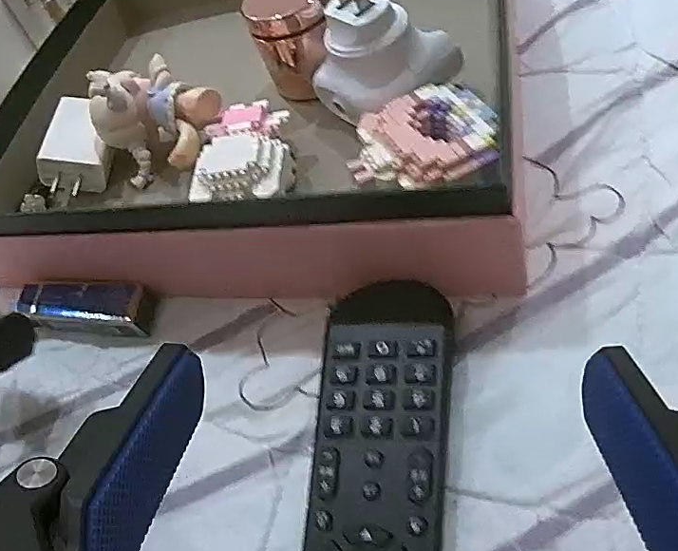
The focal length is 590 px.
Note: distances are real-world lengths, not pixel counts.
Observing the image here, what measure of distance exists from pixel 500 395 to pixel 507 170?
0.244ft

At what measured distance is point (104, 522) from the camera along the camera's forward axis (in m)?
0.08

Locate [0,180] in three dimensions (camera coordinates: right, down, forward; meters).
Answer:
(-0.199, -0.049, 0.299)

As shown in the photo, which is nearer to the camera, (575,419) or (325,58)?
(575,419)

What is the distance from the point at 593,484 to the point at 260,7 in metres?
0.25

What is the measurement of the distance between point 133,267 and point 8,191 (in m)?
0.14

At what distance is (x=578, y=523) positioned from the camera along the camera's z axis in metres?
0.16

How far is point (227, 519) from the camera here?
0.636 feet

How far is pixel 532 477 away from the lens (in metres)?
0.17

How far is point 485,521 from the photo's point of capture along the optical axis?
166 mm

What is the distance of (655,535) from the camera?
77 mm

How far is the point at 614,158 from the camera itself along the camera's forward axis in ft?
0.72

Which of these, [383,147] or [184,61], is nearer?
[383,147]

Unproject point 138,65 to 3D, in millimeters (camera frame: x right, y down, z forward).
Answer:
(-142, -141, 371)

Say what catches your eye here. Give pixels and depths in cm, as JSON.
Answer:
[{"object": "black remote", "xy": [373, 502], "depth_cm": 17.1}, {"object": "blue box", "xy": [84, 309], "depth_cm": 25.2}, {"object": "white charger", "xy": [74, 150], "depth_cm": 28.9}, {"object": "striped bed sheet", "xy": [668, 217], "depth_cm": 19.7}]

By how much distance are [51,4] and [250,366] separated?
1143mm

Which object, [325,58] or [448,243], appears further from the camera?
[325,58]

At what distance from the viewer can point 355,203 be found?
17.9 centimetres
